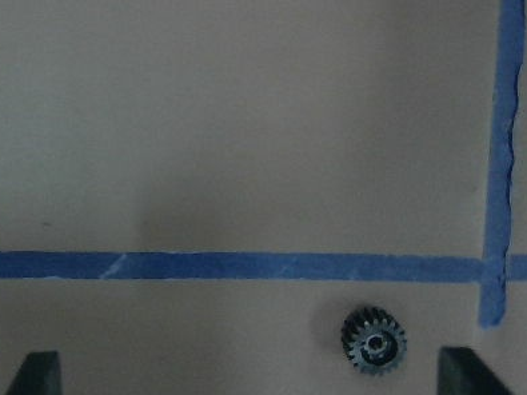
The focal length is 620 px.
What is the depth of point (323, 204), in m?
0.23
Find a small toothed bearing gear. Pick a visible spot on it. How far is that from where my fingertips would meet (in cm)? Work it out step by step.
Where the fingertips would meet: at (245, 363), depth ≈ 16.0 cm
Small toothed bearing gear: at (372, 335), depth ≈ 22.3 cm
Forward = object depth - fingertip depth = 22.3 - 16.0 = 6.3 cm
Right of the fingertips ≈ 5.1 cm
Down from the fingertips ≈ 1.3 cm
Straight-line distance = sqrt(forward^2 + right^2 + down^2) = sqrt(6.3^2 + 5.1^2 + 1.3^2) = 8.2 cm
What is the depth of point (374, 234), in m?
0.23
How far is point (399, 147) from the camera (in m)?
0.22
